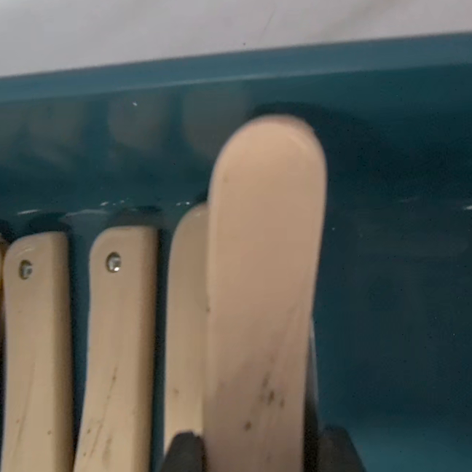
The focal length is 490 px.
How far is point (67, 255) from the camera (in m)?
0.162
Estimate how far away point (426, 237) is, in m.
0.137
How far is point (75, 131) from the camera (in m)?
0.124
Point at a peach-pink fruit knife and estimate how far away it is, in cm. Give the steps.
Location: (265, 280)
Edges: (205, 369), (310, 372)
Apparent size = √((310 - 205)² + (372 - 369)²) = 105 px
Actual size ≈ 1.9 cm
Distance = focal length · actual size / apparent size = 490 · 1.9 / 105 = 8.9 cm
